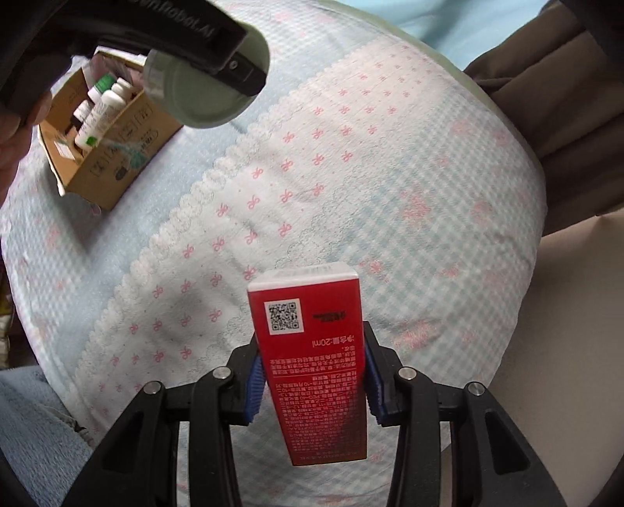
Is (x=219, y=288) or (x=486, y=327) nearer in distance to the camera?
(x=219, y=288)

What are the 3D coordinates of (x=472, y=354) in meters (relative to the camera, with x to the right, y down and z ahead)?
(0.229, 0.125, 0.271)

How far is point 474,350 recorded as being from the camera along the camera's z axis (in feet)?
0.89

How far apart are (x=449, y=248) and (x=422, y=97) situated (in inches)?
10.37

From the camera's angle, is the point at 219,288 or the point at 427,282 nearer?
the point at 219,288

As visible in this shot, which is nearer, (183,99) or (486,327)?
(183,99)

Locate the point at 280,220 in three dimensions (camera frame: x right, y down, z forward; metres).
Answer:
(-0.036, -0.051, 0.261)

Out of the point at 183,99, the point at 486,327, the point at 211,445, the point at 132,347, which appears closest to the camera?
the point at 211,445

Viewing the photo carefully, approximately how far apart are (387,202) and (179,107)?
247 mm

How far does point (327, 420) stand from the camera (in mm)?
89

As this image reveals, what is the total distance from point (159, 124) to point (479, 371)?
0.56 meters

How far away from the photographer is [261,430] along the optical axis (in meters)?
0.23

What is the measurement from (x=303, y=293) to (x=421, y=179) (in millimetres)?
281

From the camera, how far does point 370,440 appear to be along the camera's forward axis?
245mm

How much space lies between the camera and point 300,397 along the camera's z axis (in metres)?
0.09

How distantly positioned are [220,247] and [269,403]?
18.6cm

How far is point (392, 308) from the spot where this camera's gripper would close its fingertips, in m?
0.16

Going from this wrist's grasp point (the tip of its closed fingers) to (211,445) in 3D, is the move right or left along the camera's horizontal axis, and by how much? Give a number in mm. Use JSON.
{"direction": "left", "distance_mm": 27}

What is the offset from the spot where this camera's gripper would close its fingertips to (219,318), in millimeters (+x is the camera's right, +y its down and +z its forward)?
(-104, 20, 118)

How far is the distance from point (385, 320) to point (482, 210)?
23.1 cm

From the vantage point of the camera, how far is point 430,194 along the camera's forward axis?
0.28m

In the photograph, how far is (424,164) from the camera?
0.939 ft

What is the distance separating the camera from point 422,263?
0.27m

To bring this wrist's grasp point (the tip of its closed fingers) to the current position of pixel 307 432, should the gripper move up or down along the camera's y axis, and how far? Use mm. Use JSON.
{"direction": "down", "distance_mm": 38}

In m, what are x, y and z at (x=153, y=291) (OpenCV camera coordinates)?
(-0.190, 0.028, 0.239)

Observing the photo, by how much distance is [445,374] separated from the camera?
262mm

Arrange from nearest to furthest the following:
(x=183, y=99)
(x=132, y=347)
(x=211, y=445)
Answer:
(x=211, y=445) → (x=183, y=99) → (x=132, y=347)
